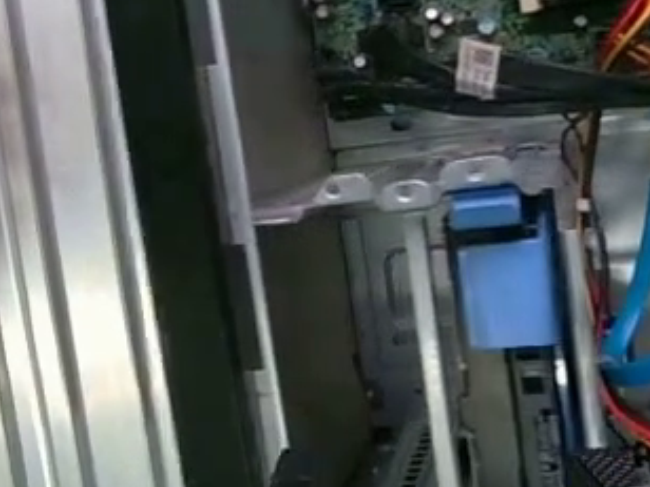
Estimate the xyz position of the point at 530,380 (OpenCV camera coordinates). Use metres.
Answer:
(0.052, 0.034, 0.213)

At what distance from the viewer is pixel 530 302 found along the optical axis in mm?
205

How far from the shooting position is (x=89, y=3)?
39.5cm

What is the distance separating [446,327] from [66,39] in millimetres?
267

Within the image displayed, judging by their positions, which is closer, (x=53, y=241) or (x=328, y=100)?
(x=328, y=100)

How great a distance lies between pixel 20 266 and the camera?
1.429 ft

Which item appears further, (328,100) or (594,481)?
(328,100)

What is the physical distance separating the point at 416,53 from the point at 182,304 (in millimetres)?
119

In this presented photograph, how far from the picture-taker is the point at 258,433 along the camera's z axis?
0.218 m

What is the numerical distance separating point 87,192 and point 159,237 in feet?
0.714

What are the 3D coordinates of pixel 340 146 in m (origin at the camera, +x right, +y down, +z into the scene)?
(0.007, -0.043, 0.364)

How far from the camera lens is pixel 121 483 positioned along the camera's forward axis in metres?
0.438

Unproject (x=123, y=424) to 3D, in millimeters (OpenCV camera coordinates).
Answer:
(-98, 88, 431)

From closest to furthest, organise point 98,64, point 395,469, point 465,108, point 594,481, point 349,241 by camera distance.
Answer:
point 594,481
point 465,108
point 395,469
point 349,241
point 98,64

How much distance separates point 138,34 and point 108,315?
9.59 inches

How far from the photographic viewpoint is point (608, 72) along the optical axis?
0.823ft

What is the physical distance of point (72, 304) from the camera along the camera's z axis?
1.401 feet

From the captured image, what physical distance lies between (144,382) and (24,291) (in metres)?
0.078

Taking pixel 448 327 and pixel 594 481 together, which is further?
pixel 448 327

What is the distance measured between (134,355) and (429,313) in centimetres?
24.2

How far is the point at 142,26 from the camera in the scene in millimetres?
201

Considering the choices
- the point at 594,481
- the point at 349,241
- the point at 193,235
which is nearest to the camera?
the point at 594,481

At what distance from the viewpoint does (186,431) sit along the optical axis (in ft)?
0.714
